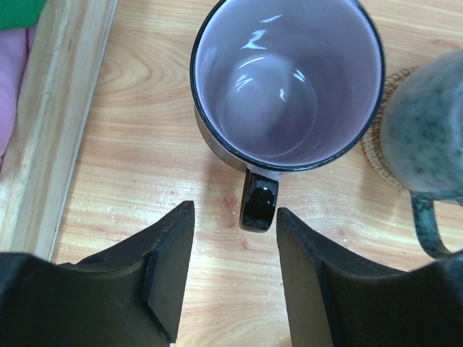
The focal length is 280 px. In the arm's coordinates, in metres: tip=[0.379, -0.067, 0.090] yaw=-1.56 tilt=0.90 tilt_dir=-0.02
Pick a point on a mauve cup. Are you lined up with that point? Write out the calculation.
Mauve cup: pixel (286, 80)
Going straight down, the gripper lands at: (232, 202)
Offset right in the picture ≈ 0.036 m
Offset up in the picture ≈ 0.090 m
Picture right, in the arm's axes = (cos(yaw), sin(yaw)) = (cos(-1.56), sin(-1.56)) = (0.011, -1.000)
Picture up, in the arm's axes = (-sin(yaw), cos(yaw)) = (1.000, 0.011)
Move = offset right × picture right + offset up × picture up = 0.036 × (0.011, -1.000) + 0.090 × (1.000, 0.011) = (0.090, -0.035) m
New position = tip + move = (0.379, -0.067) + (0.090, -0.035) = (0.469, -0.102) m
Distance to move = √(0.090² + (-0.035)²) = 0.097 m
Lined up (within 0.02 m)? 0.097 ≥ 0.02, so no
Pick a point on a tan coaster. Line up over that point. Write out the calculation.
Tan coaster: pixel (380, 144)
Going straight down, the gripper lands at: (232, 202)
Offset right in the picture ≈ 0.104 m
Offset up in the picture ≈ 0.045 m
Picture right, in the arm's axes = (cos(yaw), sin(yaw)) = (cos(-1.56), sin(-1.56)) = (0.011, -1.000)
Picture up, in the arm's axes = (-sin(yaw), cos(yaw)) = (1.000, 0.011)
Move = offset right × picture right + offset up × picture up = 0.104 × (0.011, -1.000) + 0.045 × (1.000, 0.011) = (0.046, -0.104) m
New position = tip + move = (0.379, -0.067) + (0.046, -0.104) = (0.425, -0.171) m
Distance to move = √(0.046² + (-0.104)²) = 0.114 m
Already lined up (within 0.02 m)? 0.114 ≥ 0.02, so no
